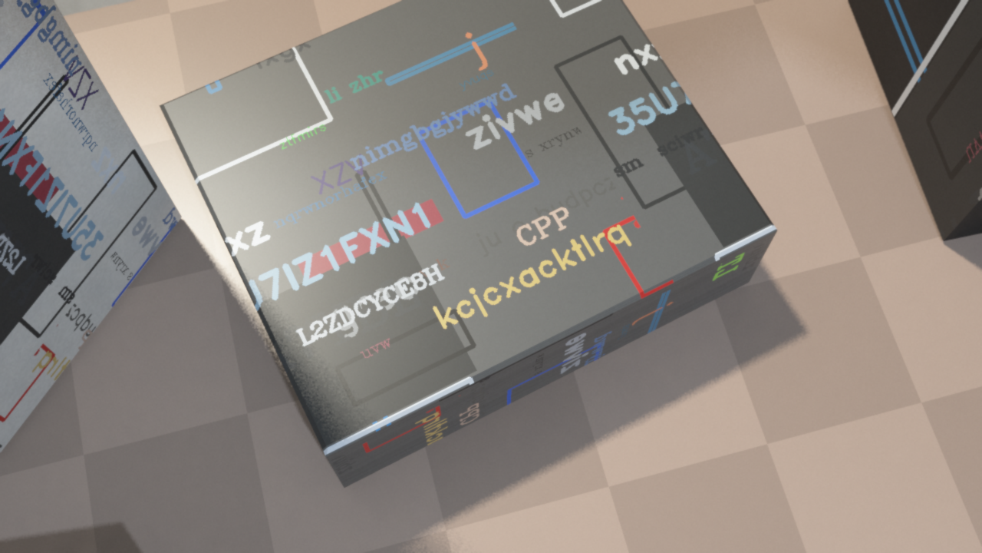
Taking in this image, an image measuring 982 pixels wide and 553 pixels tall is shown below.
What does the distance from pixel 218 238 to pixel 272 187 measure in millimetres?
30

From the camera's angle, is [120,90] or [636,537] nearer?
[636,537]

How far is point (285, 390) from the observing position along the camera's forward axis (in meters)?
0.213

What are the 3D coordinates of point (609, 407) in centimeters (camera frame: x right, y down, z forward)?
(2.2, 2.4, 21.2)

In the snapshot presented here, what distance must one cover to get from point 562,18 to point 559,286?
5.3 centimetres

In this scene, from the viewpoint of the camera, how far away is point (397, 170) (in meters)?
0.201

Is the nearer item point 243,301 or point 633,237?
point 633,237

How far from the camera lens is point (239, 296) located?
0.220 metres

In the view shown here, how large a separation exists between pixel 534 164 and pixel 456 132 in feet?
0.049

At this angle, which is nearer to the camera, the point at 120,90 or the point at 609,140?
the point at 609,140

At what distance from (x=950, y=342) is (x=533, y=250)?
0.083 m

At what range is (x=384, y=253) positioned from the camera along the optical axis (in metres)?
0.195

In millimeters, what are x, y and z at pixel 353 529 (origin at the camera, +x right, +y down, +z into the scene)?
(-24, 44, 204)

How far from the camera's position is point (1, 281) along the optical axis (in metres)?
0.182

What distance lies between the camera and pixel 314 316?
0.628 feet

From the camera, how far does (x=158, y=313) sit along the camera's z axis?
21.9 centimetres

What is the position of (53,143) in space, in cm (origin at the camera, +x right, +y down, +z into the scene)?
(-6.6, -2.0, 17.6)

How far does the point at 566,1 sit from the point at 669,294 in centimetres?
5.8

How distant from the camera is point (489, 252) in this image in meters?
0.196

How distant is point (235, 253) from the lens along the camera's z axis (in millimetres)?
196
